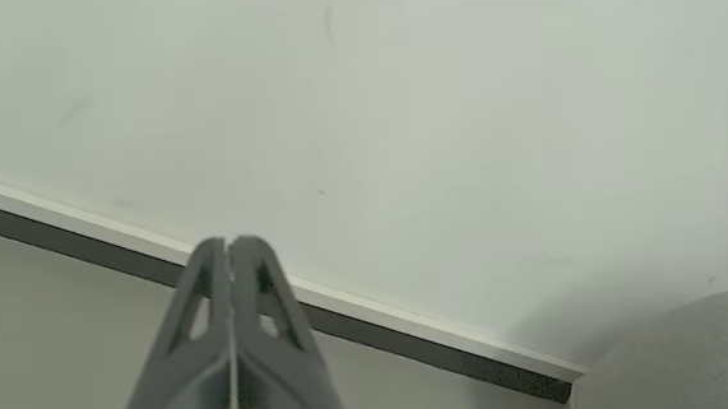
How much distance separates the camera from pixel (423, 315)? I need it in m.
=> approximately 0.826 metres
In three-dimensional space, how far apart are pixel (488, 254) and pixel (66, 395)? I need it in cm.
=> approximately 49.6 centimetres
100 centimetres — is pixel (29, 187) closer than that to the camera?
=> yes
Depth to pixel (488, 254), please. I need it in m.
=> approximately 0.777 metres
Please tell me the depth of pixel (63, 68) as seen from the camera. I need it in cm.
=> approximately 56.4 centimetres
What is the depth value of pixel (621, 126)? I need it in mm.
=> approximately 696 millimetres
